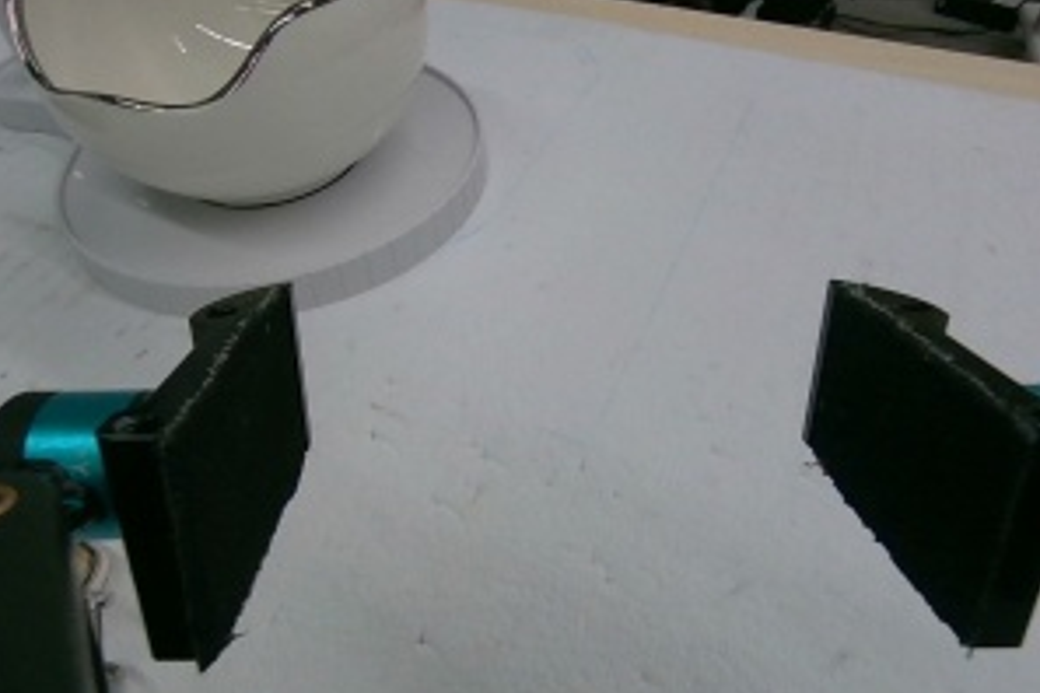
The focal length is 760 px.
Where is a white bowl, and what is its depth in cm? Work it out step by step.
Pixel: (215, 120)
Opposite edges: (40, 80), (411, 80)
Apparent size = 411 - 40 = 371 px
True size ~ 11.6 cm
Depth = focal length * true size / apparent size = 760 * 11.6 / 371 = 23.8 cm
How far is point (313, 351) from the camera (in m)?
0.247
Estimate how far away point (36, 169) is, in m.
0.329
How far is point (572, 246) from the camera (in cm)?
27.6
